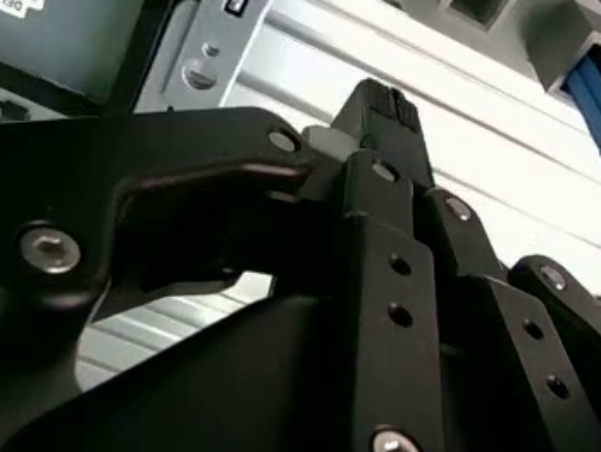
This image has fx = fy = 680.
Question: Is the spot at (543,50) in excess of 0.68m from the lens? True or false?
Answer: false

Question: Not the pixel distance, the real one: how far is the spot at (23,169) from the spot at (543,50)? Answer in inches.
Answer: 12.3

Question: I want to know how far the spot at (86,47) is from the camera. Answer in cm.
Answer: 20.7

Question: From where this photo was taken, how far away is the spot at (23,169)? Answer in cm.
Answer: 8.3

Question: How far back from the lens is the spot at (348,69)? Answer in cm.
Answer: 37.4

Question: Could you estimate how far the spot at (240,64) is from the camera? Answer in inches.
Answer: 7.5

